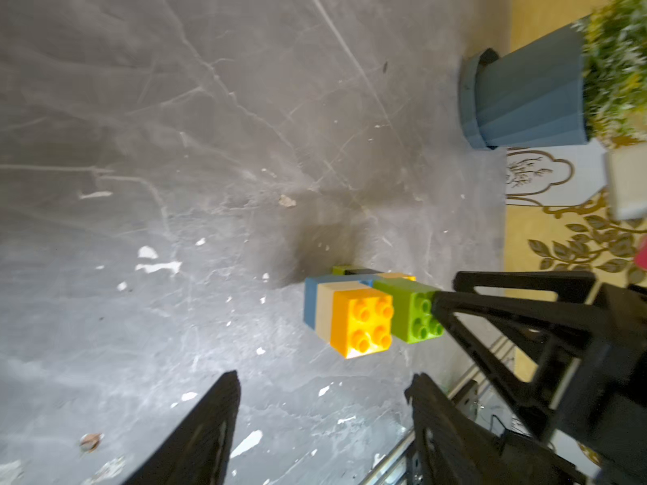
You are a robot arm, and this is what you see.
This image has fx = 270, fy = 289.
Q: How far is it from point 413,172 over to point 153,370?
[A] 30.6 cm
[B] 214.6 cm
[C] 112.1 cm
[D] 58.5 cm
A: [A] 30.6 cm
Q: camera to point 441,453 distance pls
[A] 32.6 cm
[B] 7.6 cm
[C] 3.7 cm
[D] 15.7 cm
A: [B] 7.6 cm
Q: how far away is point 153,370 from the camera in this shot
[A] 28.4 cm
[B] 16.8 cm
[C] 5.9 cm
[D] 10.0 cm
A: [B] 16.8 cm
Q: I need to know which is nearer the camera, point 290,52 or point 70,287.
[A] point 290,52
[B] point 70,287
A: [B] point 70,287
Q: Looking at this photo, what's the depth of point 48,245?
[A] 23.8 cm
[B] 13.3 cm
A: [B] 13.3 cm
